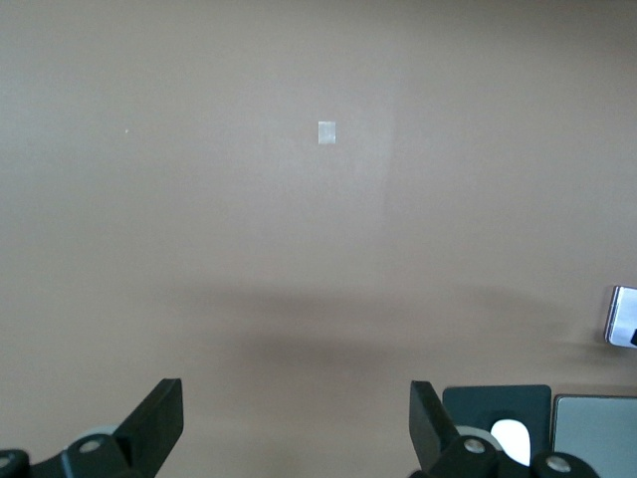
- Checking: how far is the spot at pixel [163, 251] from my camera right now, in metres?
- ~0.549 m
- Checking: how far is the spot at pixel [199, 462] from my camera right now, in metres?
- ~0.578 m
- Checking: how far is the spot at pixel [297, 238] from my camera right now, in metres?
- ~0.548 m
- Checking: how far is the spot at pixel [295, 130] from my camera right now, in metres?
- ~0.535 m
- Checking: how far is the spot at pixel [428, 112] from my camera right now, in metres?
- ~0.532 m
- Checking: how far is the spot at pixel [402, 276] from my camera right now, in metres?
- ~0.553 m
